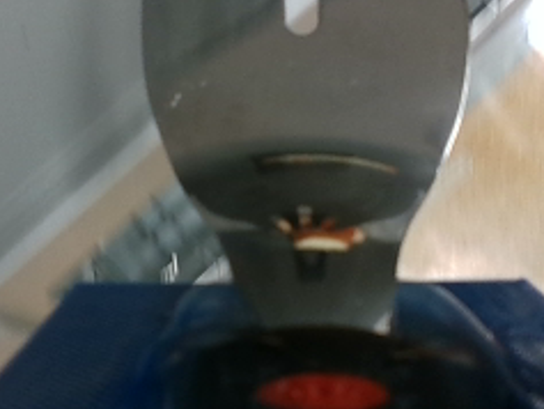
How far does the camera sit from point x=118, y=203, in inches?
6.9 in

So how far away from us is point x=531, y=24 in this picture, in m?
0.367 m

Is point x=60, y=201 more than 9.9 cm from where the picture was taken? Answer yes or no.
yes

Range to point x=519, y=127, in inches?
16.7 in

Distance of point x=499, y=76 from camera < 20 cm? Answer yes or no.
no

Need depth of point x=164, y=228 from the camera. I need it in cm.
29.0 cm

